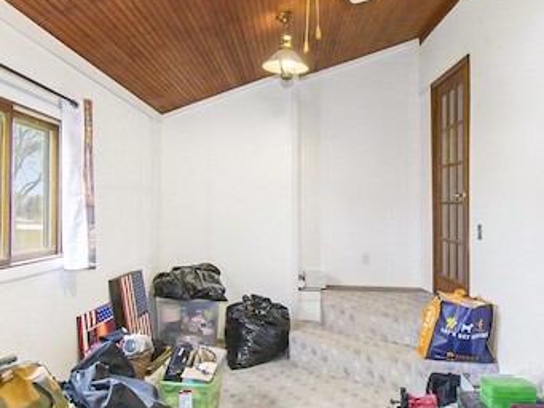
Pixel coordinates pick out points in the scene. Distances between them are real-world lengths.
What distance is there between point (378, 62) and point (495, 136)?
217 cm

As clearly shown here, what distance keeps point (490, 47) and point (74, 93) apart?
2796 mm

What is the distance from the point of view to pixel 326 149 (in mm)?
4859

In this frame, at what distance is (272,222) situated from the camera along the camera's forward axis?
185 inches

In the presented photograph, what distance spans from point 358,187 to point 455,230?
127cm

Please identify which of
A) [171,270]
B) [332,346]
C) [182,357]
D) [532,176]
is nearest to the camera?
[532,176]

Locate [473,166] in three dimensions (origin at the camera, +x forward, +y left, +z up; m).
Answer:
(3.30, -1.50, 0.29)

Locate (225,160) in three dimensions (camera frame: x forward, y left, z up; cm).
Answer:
(477, 49, 48)

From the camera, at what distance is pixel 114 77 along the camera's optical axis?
138 inches

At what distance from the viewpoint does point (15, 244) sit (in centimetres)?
255

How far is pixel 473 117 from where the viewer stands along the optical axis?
326cm

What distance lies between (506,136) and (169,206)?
130 inches

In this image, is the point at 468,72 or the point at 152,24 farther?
the point at 468,72

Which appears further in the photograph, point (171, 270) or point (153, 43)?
point (171, 270)

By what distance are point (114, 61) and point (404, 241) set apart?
3.26 m

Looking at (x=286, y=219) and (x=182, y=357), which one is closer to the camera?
(x=182, y=357)

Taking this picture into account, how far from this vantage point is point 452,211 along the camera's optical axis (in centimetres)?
385

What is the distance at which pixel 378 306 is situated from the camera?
3.96 meters

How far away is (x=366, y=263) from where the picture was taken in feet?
15.7

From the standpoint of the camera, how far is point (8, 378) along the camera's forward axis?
1.51 metres

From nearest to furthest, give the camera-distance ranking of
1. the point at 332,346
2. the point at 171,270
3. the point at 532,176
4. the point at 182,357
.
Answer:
the point at 532,176
the point at 182,357
the point at 332,346
the point at 171,270

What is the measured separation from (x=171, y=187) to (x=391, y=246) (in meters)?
2.42

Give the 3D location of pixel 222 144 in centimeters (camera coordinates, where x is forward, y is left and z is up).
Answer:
(477, 52, 65)
